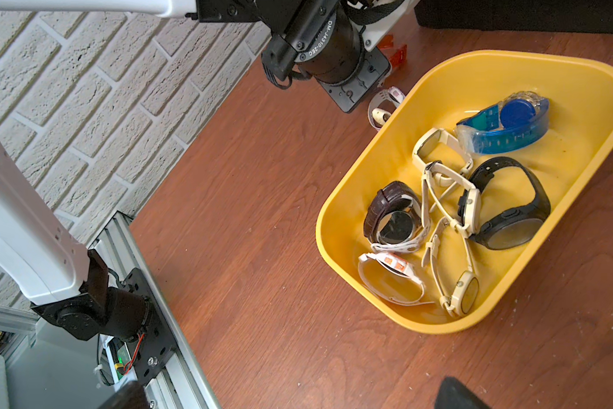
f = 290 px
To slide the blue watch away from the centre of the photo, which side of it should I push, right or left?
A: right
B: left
B

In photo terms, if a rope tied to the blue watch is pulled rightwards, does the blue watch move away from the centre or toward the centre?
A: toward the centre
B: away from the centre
B

